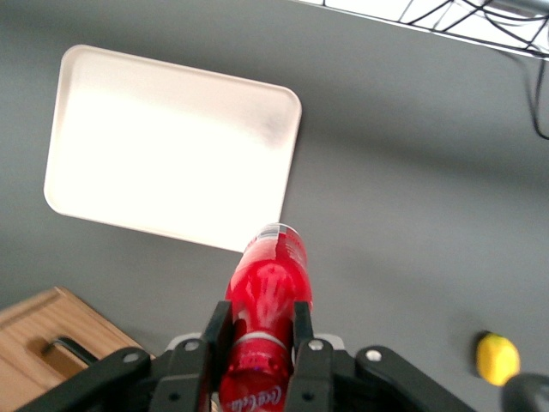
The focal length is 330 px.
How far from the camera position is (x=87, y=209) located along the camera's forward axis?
0.54m

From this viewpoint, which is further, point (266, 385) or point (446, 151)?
point (446, 151)

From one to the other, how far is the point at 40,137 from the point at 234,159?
31.5 cm

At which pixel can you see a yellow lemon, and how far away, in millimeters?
(497, 359), 517 millimeters

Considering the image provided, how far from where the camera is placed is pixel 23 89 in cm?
51.9

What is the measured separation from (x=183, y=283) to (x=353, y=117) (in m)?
0.39

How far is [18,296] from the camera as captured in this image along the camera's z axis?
0.55 m

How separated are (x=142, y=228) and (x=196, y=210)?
0.311ft

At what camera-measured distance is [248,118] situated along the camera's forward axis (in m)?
0.52

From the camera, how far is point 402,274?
547 mm

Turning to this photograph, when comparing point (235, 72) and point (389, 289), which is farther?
point (389, 289)

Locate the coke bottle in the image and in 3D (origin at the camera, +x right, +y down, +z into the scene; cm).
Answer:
(267, 292), at (-0.5, 4.1, 15.9)

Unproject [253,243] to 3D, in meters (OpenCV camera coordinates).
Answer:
(-0.018, 0.026, 0.235)

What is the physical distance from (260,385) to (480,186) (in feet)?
1.78

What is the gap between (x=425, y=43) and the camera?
1.662 ft

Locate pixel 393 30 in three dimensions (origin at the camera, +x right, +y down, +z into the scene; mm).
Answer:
(176, -271, 505)

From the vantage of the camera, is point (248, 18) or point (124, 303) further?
point (124, 303)

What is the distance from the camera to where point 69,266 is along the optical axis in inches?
21.63

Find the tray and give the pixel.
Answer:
(168,146)

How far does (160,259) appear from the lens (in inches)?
21.52
